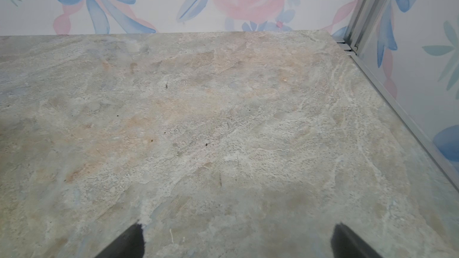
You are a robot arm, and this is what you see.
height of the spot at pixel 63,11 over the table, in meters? 0.034
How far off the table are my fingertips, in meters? 0.082
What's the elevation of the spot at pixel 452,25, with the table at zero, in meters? 0.077
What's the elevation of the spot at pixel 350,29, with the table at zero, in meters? 0.000
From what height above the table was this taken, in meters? 0.186
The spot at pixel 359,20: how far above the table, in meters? 0.022
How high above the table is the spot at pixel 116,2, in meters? 0.048
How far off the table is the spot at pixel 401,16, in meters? 0.054
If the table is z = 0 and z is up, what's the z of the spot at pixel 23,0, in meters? 0.052
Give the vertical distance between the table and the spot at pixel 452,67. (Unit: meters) 0.041
